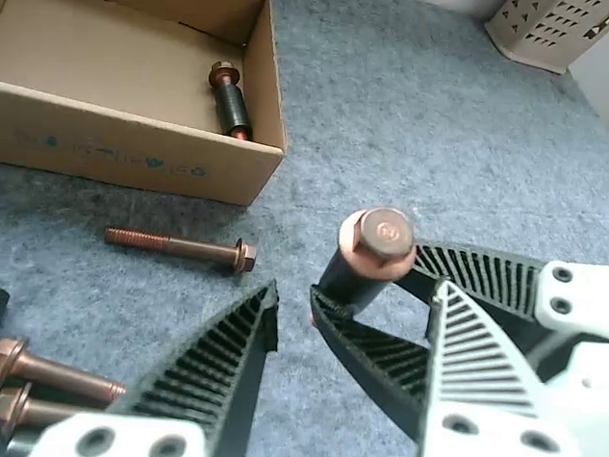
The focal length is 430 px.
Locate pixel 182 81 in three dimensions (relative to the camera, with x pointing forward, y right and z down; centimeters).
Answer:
(28.8, -8.1, -9.7)

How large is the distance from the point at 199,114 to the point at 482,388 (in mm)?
246

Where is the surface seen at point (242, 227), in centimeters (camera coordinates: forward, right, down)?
(25.3, -3.6, -0.1)

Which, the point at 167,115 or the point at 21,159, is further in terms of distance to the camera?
the point at 167,115

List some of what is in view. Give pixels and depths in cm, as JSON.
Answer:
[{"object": "held sleeve", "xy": [347, 275], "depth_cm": 11.5}, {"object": "loose bolt", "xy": [180, 246], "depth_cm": 22.1}, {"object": "box", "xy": [141, 157], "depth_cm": 21.4}]

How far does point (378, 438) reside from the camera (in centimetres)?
22.4

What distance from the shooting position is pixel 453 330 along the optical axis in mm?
93

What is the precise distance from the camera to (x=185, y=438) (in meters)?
0.072

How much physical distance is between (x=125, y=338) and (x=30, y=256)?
5.6 centimetres

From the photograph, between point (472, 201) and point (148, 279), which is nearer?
point (148, 279)

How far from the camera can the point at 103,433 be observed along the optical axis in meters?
0.074

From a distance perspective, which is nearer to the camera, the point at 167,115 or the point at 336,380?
the point at 336,380

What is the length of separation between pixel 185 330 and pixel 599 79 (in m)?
0.904

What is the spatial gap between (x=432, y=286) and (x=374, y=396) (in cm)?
4.3

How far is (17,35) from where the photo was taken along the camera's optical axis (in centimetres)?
24.8

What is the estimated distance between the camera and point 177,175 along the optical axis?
0.229m

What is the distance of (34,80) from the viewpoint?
0.238 m

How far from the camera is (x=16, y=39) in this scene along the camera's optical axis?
9.67 inches
